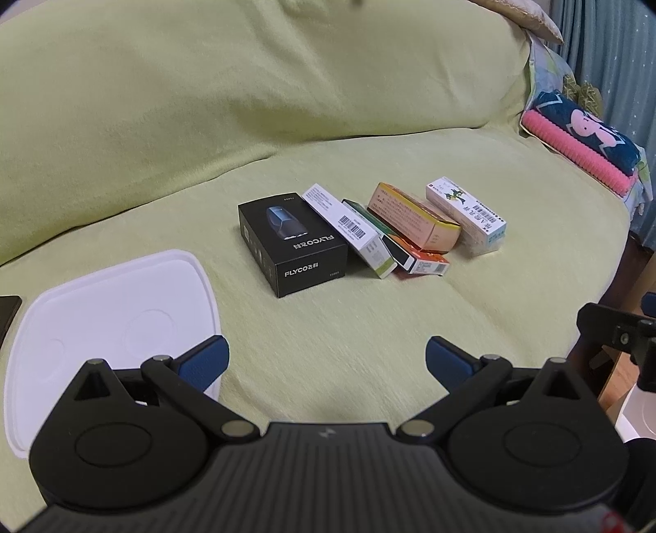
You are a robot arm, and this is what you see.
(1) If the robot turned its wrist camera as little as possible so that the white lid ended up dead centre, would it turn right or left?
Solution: left
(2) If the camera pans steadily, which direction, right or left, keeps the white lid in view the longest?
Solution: left
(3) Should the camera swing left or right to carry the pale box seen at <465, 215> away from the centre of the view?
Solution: left
